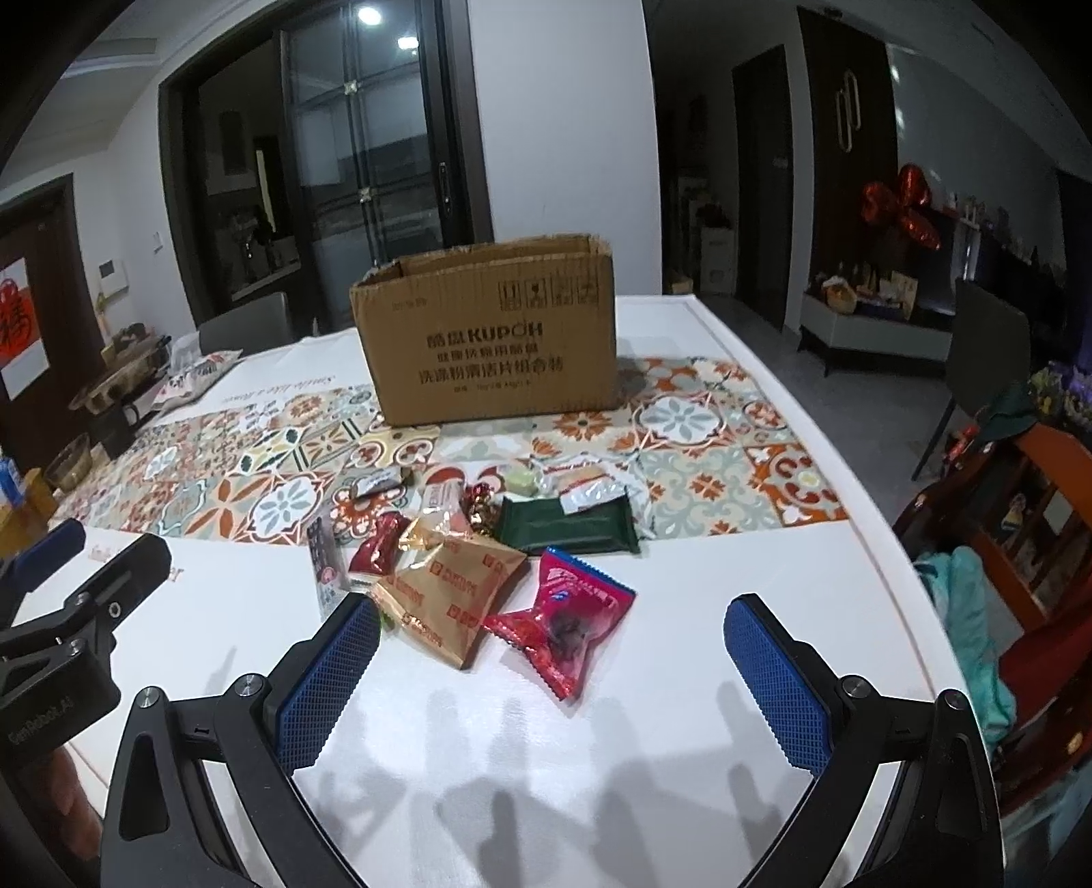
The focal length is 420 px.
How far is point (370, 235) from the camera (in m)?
1.377
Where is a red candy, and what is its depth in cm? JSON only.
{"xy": [578, 608], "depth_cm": 20.7}
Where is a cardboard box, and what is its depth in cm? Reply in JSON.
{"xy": [483, 331], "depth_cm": 34.2}
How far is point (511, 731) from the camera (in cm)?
17.8
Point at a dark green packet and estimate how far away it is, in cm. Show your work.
Location: (532, 525)
Edge pixels: (495, 526), (633, 525)
Apparent size = √((633 − 495)² + (526 − 525)²) = 138 px
Actual size ≈ 9.1 cm
Distance from the camera = focal length × actual size ÷ apparent size = 420 × 9.1 ÷ 138 = 27.7 cm
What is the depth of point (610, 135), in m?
1.066
